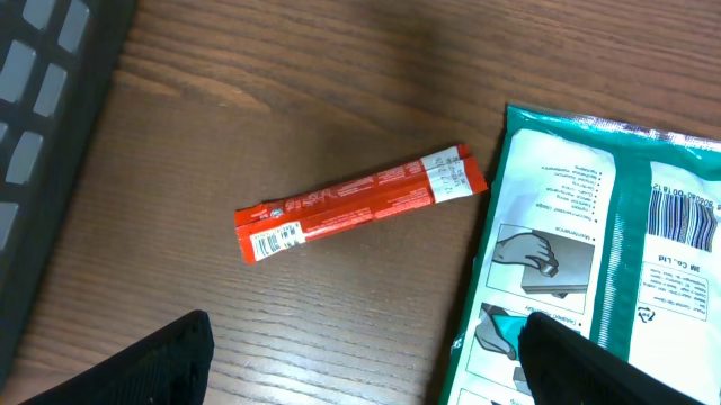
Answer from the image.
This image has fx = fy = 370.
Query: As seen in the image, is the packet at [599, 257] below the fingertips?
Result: no
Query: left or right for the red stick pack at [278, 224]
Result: left
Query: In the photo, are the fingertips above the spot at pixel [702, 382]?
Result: yes
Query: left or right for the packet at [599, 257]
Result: right
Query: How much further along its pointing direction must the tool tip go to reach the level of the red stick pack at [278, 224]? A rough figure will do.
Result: 5 inches
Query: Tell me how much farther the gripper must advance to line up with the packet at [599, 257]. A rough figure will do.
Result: 4 inches
